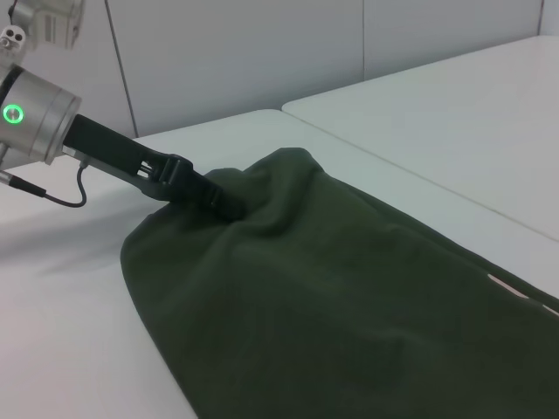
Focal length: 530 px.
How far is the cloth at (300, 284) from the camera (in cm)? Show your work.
Actual size ~ 29.5 cm
Edge pixels: (127, 284), (527, 284)
Size in pixels = 527 - 127 = 400 px
Distance from the camera = focal length * actual size / size in pixels = 530 * 29.5 / 400 = 39.1 cm
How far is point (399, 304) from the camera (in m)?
0.36
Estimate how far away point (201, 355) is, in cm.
33.5
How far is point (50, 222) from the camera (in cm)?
52.8
